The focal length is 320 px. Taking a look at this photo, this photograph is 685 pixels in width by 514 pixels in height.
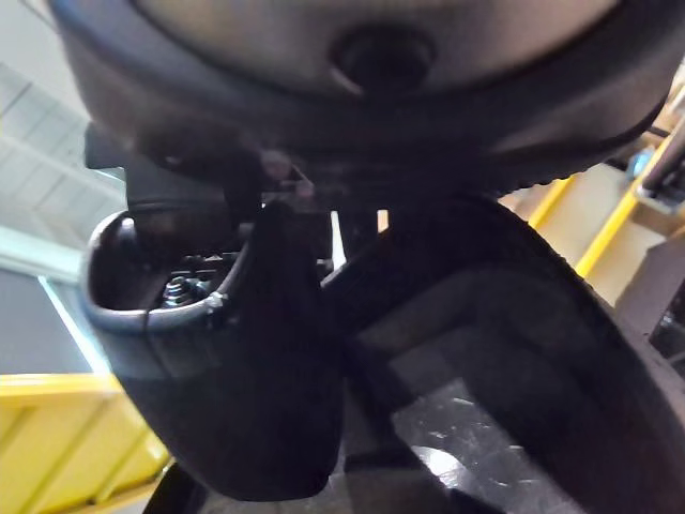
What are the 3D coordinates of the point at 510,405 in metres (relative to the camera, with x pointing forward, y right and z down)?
(0.072, 0.036, 0.032)

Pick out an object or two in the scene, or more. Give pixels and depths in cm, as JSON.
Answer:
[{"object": "housing", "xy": [245, 354], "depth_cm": 6.0}]

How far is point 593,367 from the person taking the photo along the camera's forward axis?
0.07 meters

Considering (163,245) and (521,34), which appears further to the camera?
(163,245)

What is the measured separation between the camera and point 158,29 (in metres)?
0.04

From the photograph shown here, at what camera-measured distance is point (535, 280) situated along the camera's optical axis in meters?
0.08

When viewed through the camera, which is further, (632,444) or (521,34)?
(632,444)

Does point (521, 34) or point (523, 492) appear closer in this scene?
point (521, 34)

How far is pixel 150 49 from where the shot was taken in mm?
45

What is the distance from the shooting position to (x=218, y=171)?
6.1 centimetres

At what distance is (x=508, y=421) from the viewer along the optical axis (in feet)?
0.23

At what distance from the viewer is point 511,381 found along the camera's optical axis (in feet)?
0.24

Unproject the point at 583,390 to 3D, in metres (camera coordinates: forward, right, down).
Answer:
(0.067, 0.049, 0.027)

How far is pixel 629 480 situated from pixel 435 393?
4.1cm

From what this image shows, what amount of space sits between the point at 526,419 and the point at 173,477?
0.09 m

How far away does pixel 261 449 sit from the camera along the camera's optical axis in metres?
0.07

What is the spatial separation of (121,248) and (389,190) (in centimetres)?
5.5

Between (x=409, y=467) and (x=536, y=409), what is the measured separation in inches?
1.22
